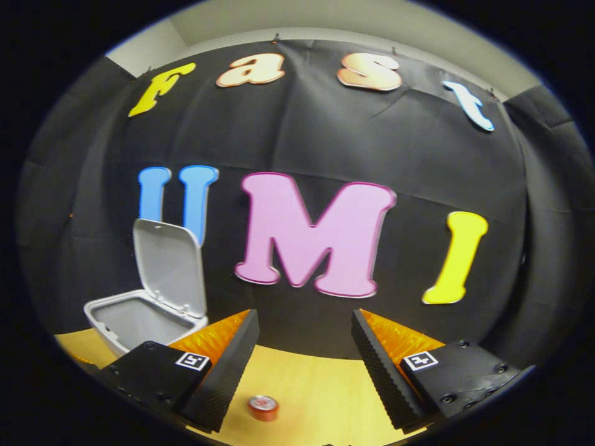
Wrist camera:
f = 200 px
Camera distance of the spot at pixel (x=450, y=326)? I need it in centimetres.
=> 42.3 cm
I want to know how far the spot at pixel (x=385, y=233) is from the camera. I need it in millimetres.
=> 434 mm
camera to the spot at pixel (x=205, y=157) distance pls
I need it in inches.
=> 18.9 in
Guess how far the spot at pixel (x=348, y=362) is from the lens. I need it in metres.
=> 0.509 m
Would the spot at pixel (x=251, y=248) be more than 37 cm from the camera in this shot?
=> Yes
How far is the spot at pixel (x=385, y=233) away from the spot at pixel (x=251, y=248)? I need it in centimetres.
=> 32.4 cm
